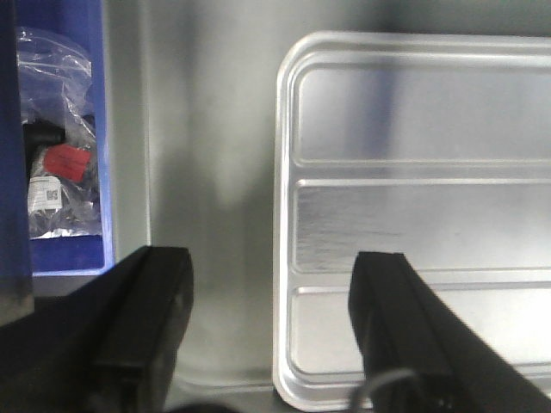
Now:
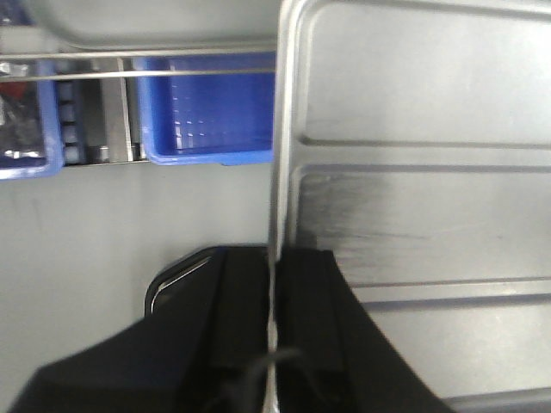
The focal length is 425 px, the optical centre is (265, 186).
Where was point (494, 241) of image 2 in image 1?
[442, 238]
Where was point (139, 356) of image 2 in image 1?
on the gripper
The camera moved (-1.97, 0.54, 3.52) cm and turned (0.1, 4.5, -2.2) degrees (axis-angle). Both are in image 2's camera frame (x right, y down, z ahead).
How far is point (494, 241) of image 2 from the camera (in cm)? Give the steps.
Same point in image 1: (442, 238)
Lens distortion: small
With the camera's turn undone = (442, 238) rotated by (-0.1, -4.5, 2.2) degrees = (402, 243)
Disparity in x = 402 - 494 = -92 px
Pixels from centre = 402 - 265 = 137 px
Depth = (focal length * move right - pixels from centre * move ahead) / disparity = (425 * (-1.97) - 137 * 3.52) / (-92) = (-837.25 - 482.24) / (-92) = -1319.49 / (-92) = 14.3 cm
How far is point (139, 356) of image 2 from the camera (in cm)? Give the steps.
Same point in image 1: it moves with the camera, so can't triangulate
Depth ≈ 6.4 cm
